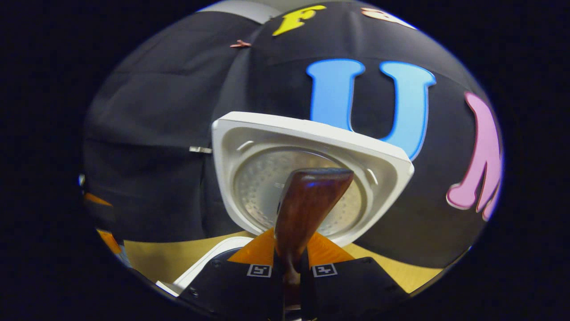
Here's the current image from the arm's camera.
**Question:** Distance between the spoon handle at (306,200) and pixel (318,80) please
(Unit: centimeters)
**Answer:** 36.8 centimeters

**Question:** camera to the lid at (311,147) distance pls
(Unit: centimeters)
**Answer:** 13.2 centimeters

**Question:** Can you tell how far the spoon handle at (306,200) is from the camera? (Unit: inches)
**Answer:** 2.6 inches

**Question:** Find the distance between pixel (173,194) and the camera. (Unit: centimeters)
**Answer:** 52.0 centimeters

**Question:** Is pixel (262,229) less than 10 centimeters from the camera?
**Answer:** no

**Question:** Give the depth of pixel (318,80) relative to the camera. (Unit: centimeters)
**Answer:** 30.7 centimeters

